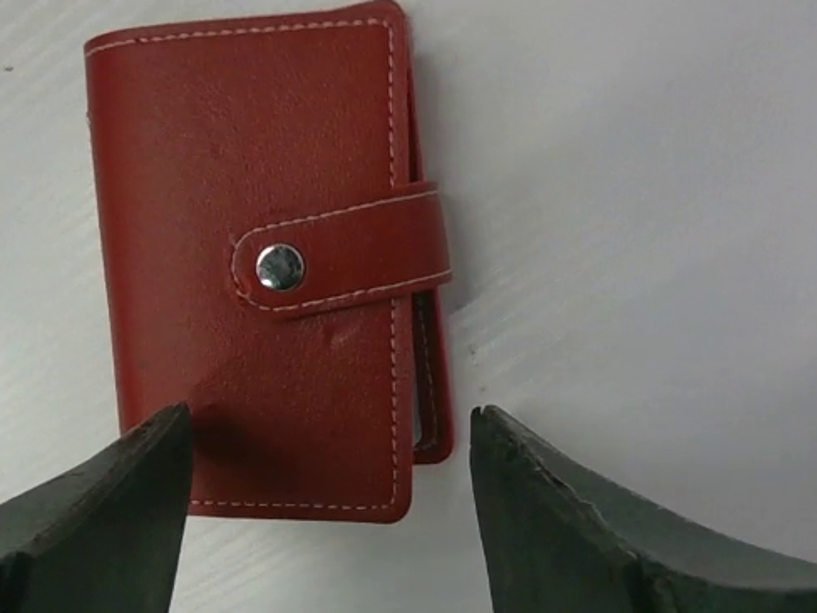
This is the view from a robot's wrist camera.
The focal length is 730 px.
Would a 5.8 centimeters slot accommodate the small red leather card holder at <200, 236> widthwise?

no

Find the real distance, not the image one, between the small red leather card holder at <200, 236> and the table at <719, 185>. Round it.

roughly 11 centimeters

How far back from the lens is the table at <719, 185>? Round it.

roughly 15 centimeters

